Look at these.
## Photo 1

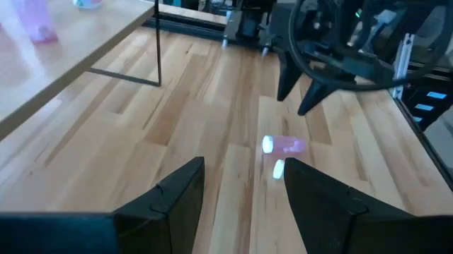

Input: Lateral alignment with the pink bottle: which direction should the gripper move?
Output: Left
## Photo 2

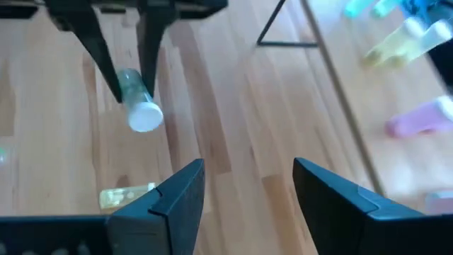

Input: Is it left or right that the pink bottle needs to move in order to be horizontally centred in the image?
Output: Left
